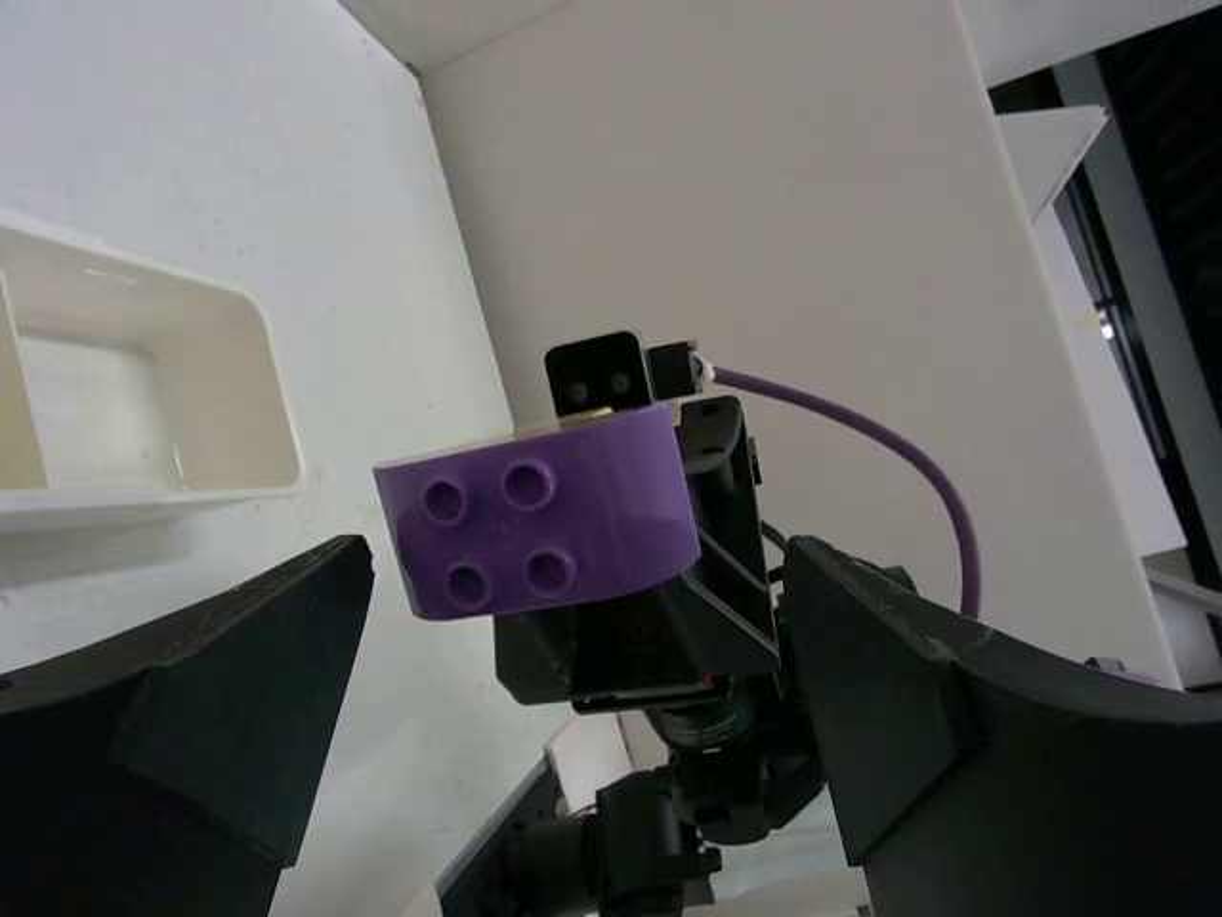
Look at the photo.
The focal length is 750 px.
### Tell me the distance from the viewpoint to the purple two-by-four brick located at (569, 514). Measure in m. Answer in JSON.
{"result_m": 0.134}

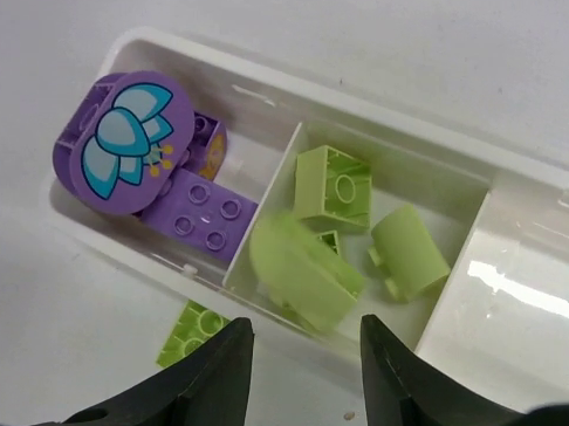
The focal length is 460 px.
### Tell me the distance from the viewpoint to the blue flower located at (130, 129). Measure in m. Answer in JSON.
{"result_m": 0.189}

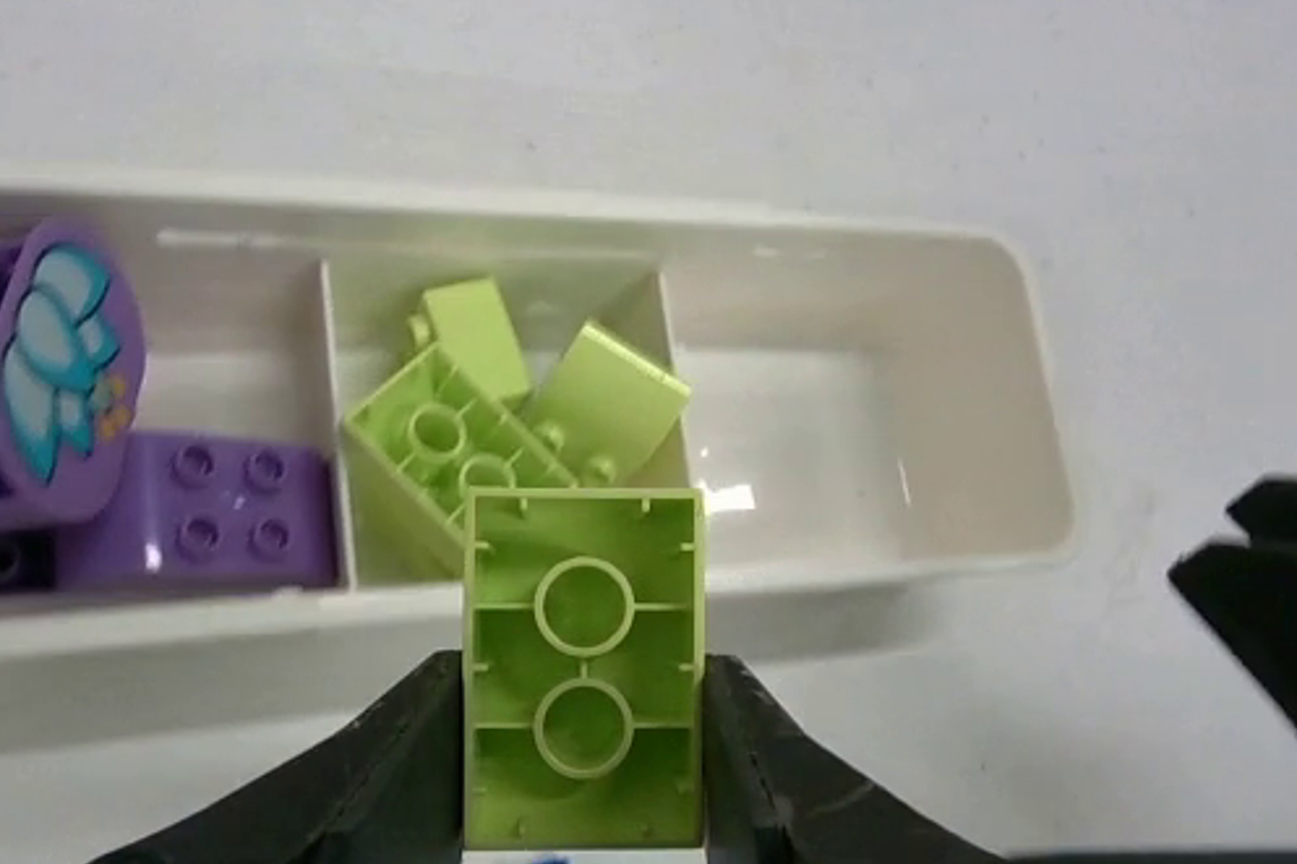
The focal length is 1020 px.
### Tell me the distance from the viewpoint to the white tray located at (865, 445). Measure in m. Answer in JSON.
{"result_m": 0.329}

